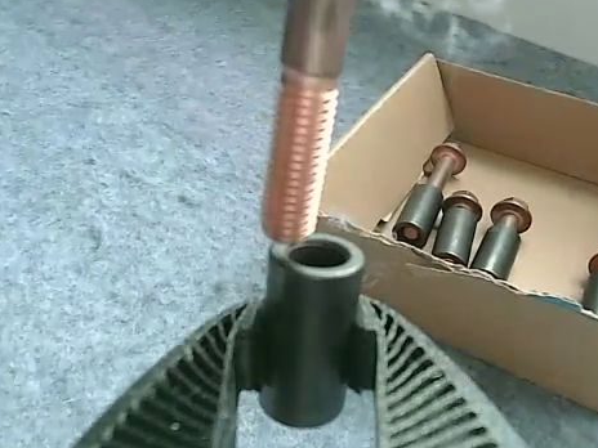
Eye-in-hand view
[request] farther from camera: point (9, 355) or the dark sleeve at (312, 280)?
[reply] point (9, 355)
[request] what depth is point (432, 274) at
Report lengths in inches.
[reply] 8.6 inches
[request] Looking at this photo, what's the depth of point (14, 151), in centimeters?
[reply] 35.3 centimeters
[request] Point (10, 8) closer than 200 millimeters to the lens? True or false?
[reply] false
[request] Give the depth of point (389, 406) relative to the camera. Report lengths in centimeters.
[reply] 9.2 centimeters
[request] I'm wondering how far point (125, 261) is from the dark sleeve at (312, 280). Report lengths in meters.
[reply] 0.202 meters
